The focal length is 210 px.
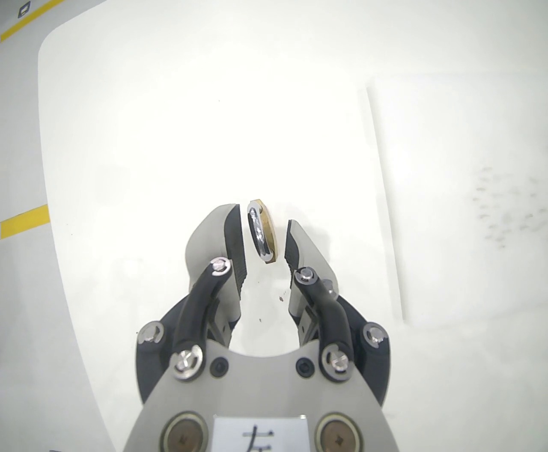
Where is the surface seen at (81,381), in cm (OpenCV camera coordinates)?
(-18.5, 15.5, 18.7)

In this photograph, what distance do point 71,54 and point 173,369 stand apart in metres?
0.322

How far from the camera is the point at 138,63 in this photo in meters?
0.186

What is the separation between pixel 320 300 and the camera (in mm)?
78

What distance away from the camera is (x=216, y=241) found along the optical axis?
94mm

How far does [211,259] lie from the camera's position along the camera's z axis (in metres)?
0.089

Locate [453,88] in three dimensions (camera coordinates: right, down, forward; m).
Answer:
(0.156, -0.116, 0.157)

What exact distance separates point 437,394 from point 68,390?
1.155 ft

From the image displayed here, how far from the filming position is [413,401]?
6.24 inches

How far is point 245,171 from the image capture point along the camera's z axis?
0.173 metres

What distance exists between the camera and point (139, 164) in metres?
0.183

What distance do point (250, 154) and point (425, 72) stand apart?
0.535 feet

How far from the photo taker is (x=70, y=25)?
0.197 meters

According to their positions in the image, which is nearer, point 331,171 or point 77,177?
point 331,171

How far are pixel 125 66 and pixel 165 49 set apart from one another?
0.142ft

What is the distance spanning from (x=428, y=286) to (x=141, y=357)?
19.4cm

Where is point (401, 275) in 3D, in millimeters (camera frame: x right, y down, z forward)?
(107, 38, 160)

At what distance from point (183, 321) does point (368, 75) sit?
21.8 centimetres

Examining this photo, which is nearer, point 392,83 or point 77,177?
point 392,83

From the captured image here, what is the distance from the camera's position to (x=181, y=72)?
0.182 meters

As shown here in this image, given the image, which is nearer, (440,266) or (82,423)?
(440,266)
